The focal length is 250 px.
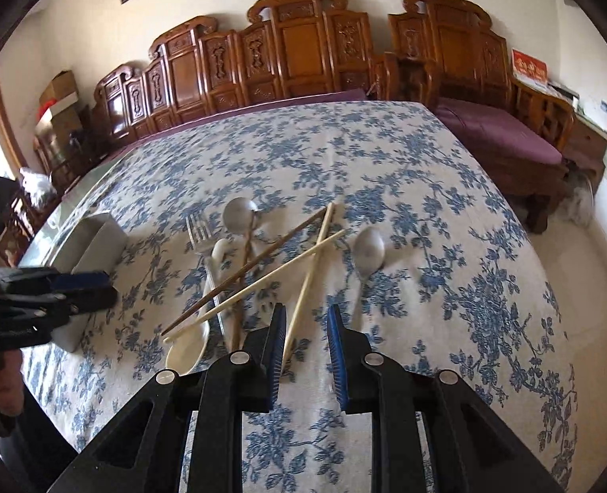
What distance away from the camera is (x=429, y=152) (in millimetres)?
334

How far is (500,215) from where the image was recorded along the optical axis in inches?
8.80

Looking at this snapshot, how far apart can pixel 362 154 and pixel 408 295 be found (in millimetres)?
242

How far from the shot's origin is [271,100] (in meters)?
1.127

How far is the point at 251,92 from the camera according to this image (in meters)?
1.113

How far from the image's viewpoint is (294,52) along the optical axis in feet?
3.138

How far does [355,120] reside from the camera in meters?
0.454

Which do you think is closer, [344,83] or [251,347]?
[251,347]

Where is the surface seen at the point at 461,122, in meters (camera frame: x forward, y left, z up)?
(0.608, -0.517, 0.412)

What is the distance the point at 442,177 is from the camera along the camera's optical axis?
28.5 cm

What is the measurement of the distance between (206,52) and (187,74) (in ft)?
0.596

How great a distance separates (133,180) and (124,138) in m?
1.427

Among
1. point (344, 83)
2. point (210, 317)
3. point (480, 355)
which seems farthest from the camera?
point (344, 83)

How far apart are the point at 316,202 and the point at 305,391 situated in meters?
0.204

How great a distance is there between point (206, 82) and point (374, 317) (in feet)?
4.871

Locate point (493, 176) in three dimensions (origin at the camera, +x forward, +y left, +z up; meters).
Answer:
(0.630, -0.651, 0.246)

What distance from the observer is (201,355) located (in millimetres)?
164

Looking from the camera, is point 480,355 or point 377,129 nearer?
point 480,355

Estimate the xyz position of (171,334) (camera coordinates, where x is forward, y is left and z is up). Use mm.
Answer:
(187, 119, -79)

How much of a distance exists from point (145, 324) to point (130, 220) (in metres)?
0.235

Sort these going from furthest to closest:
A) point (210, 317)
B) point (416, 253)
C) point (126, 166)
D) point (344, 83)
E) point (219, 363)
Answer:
1. point (344, 83)
2. point (126, 166)
3. point (416, 253)
4. point (210, 317)
5. point (219, 363)

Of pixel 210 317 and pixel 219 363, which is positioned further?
pixel 210 317

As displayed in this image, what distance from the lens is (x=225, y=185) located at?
0.347 m
